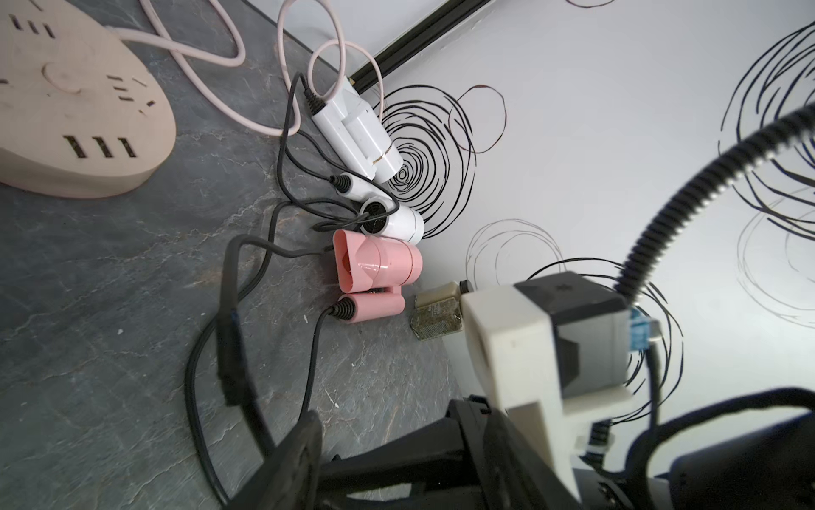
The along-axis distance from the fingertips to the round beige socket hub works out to 11.8cm.
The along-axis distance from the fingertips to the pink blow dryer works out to 24.7cm.
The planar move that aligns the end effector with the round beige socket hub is 18.1cm to the left and 8.3cm up.
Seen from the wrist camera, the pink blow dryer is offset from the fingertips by 3.2cm to the left.
